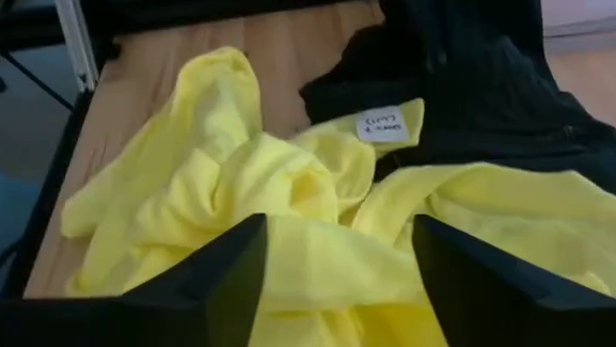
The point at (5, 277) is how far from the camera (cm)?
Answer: 30.3 centimetres
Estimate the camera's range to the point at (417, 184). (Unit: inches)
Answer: 8.2 inches
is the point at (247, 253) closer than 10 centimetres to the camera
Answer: yep
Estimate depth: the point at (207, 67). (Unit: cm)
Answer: 37.7 centimetres
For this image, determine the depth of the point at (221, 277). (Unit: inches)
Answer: 2.6 inches
